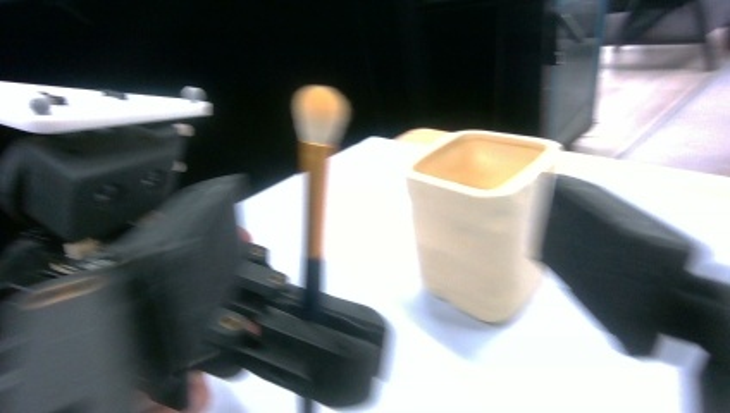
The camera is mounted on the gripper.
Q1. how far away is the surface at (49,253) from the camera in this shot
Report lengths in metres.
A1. 0.128 m or so.

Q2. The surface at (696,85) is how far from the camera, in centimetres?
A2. Estimated at 238.8 cm.

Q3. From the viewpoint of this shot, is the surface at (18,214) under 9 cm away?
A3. no

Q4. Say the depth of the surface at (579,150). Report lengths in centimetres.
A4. 193.1 cm.

